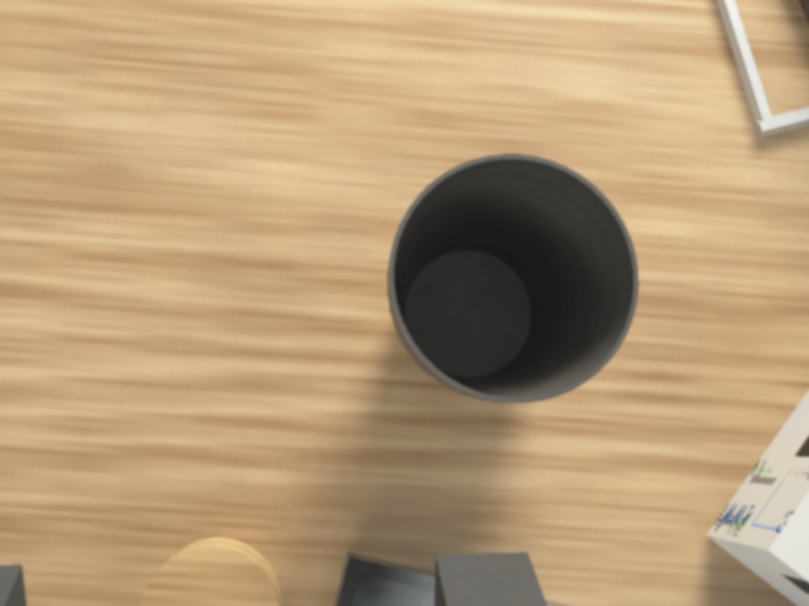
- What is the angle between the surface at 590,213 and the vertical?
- Around 4°
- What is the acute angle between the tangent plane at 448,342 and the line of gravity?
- Around 90°
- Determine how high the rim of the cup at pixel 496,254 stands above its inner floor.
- Around 6 cm
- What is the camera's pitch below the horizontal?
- Around 81°
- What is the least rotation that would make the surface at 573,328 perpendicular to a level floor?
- Around 8°
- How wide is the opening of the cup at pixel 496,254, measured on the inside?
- Around 5 cm
